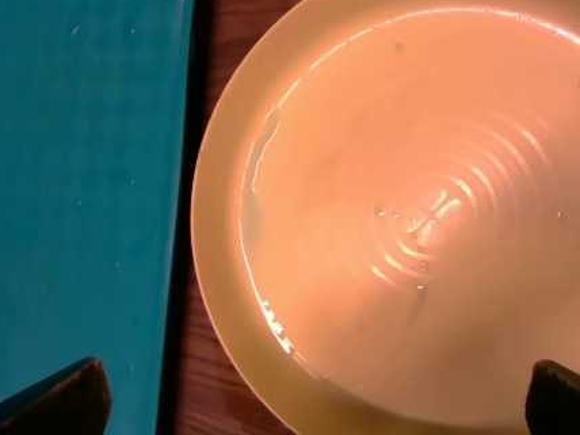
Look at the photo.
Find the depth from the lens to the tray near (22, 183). Around 24.9 centimetres.
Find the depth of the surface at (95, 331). Around 22.4 centimetres.
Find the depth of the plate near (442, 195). Around 16.3 centimetres.
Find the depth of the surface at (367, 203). Around 17.3 centimetres.
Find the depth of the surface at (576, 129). Around 14.5 centimetres.
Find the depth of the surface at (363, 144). Around 17.3 centimetres.
